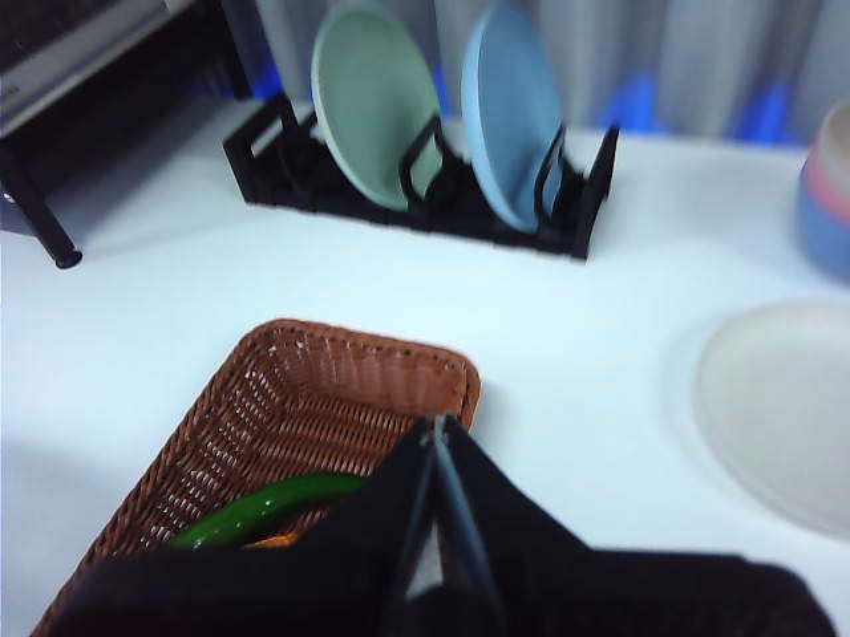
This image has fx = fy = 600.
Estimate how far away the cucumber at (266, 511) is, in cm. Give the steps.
Physical size ≈ 2.9 cm
Endpoints: (257, 491), (275, 531)
Size in the image = √((275 - 257)² + (531 - 491)²) = 44 px
Distance from the camera = focal length · physical size / size in the image = 600 · 2.9 / 44 = 39.5 cm
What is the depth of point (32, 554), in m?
0.42
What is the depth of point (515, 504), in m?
0.09
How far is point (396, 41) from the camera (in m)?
0.64
